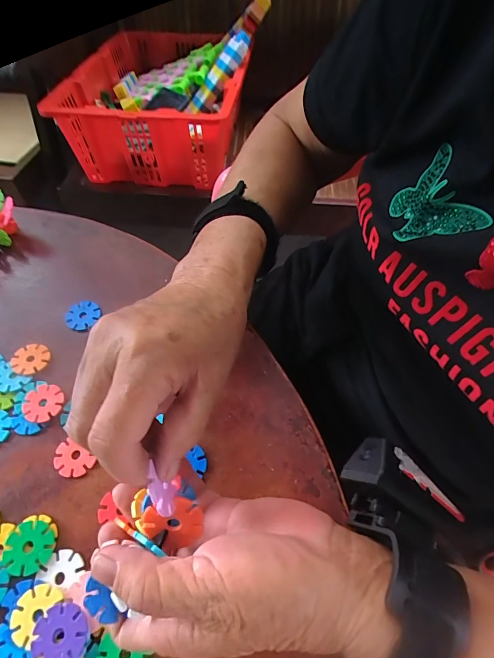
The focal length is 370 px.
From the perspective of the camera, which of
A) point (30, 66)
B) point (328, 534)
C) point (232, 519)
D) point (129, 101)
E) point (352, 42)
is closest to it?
point (328, 534)

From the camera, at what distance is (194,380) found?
177 millimetres

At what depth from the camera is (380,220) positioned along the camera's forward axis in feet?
0.741

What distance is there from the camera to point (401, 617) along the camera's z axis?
0.486 ft

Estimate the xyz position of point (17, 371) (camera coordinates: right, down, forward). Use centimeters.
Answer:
(-19.7, 3.6, 31.5)

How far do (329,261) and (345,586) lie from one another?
29.4 cm

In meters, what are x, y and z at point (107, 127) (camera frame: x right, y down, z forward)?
(-0.244, -0.353, 0.644)

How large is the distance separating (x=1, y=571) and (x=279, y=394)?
0.732 feet

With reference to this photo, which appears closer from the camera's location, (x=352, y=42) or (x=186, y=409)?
(x=186, y=409)

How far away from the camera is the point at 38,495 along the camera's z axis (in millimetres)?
269

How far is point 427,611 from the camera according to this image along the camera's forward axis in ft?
0.491

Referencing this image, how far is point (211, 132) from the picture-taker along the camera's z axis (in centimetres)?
64.6

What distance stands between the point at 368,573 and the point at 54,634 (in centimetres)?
19.1

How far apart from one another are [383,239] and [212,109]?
2.457 ft

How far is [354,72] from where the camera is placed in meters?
0.245

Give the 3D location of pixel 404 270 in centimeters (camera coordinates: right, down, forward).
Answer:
(9.2, -3.4, 21.5)

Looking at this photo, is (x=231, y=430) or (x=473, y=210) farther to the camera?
(x=231, y=430)

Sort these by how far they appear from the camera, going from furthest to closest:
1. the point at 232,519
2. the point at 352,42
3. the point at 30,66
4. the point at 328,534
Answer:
the point at 30,66
the point at 352,42
the point at 232,519
the point at 328,534

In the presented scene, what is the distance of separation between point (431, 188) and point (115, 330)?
0.586 feet

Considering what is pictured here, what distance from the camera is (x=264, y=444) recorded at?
28.2cm

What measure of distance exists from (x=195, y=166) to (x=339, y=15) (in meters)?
0.483

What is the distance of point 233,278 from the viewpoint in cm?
21.2

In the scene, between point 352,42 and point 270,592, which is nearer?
point 270,592
